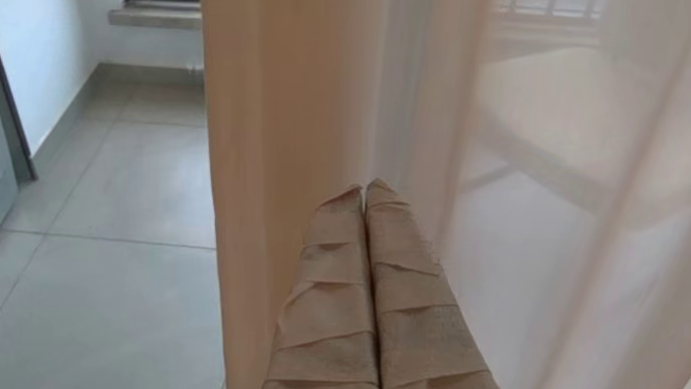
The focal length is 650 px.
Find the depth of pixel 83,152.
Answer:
It's about 192.9 cm away.
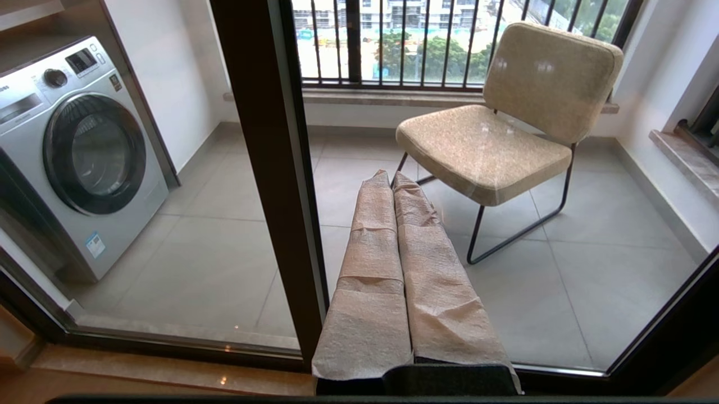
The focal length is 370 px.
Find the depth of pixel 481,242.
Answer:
It's about 161.0 cm away.
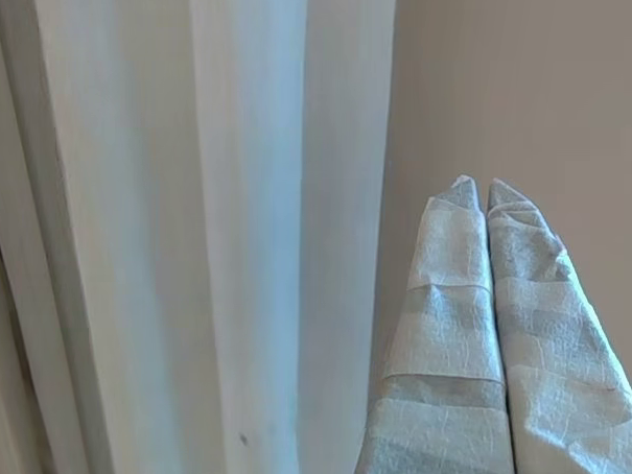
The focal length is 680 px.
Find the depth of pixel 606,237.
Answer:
It's about 43.2 cm away.
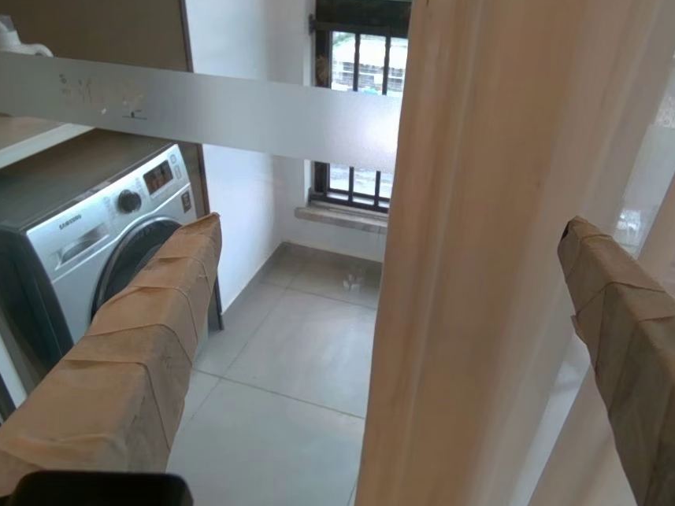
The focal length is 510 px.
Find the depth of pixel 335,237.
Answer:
It's about 227.6 cm away.
